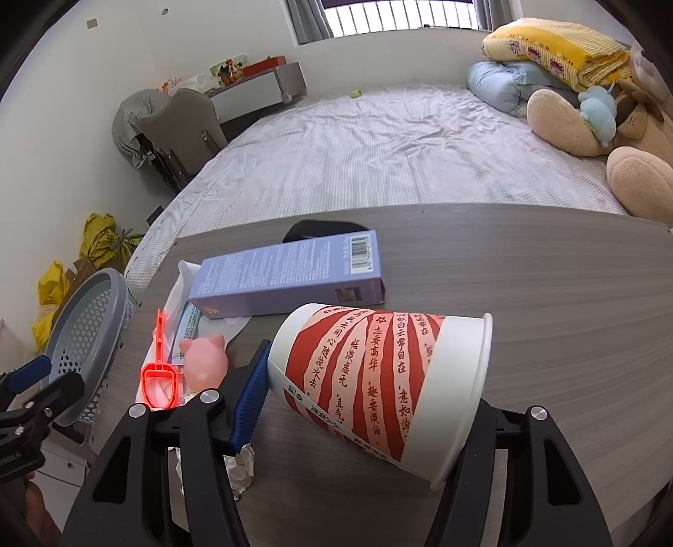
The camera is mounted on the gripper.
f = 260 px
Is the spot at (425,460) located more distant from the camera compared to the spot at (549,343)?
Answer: No
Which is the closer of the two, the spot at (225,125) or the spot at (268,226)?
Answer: The spot at (268,226)
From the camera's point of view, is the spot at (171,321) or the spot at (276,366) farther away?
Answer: The spot at (171,321)
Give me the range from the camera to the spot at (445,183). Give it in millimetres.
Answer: 419mm
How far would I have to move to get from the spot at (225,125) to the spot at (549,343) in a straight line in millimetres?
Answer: 1612mm
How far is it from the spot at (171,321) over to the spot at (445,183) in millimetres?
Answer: 466mm
